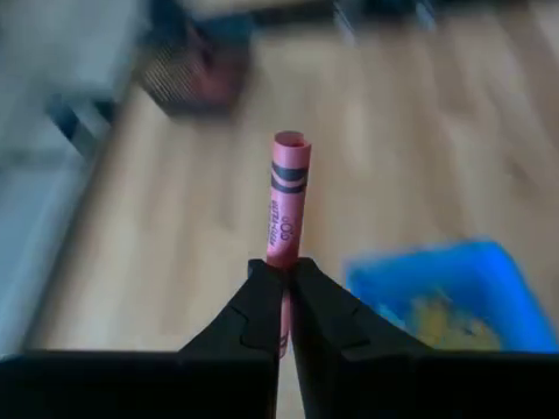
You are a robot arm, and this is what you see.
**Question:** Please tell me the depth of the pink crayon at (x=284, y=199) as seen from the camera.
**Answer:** It's 8.9 centimetres away.

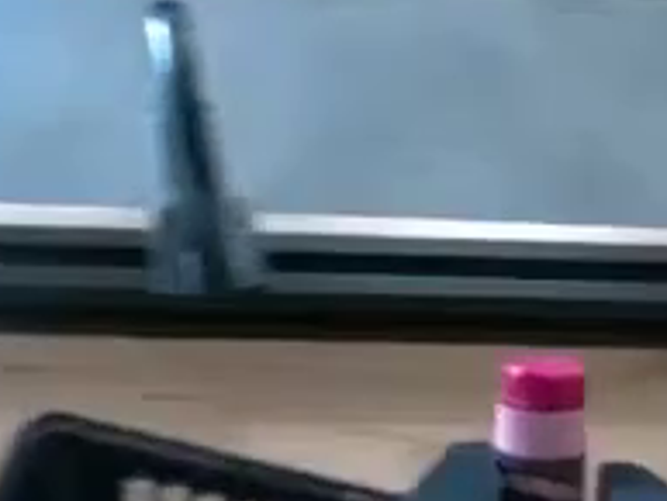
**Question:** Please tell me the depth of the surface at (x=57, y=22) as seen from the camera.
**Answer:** It's 174.2 centimetres away.

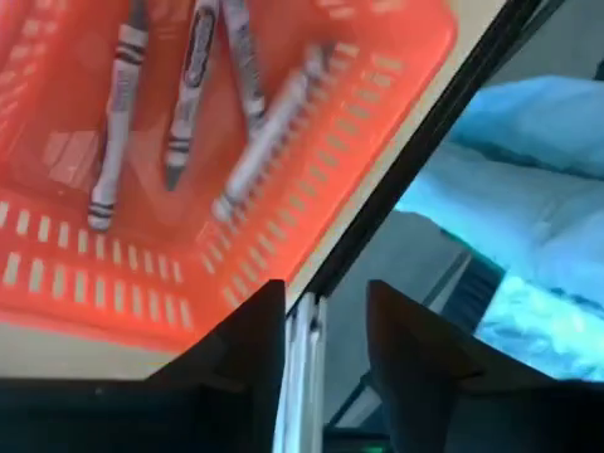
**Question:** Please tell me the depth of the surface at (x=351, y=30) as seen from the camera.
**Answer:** It's 16.6 centimetres away.

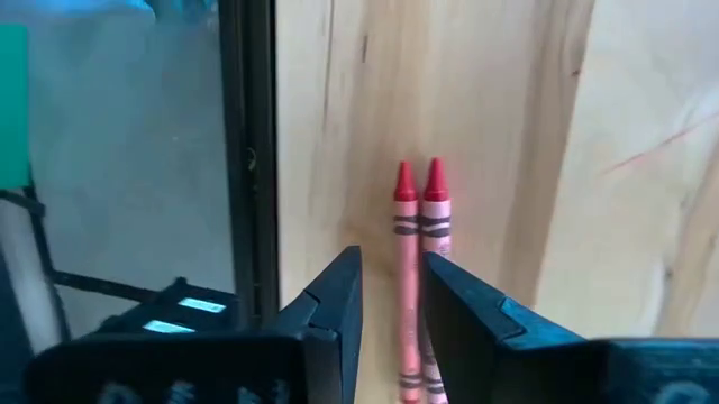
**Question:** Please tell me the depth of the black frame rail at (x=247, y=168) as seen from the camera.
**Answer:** It's 14.2 centimetres away.

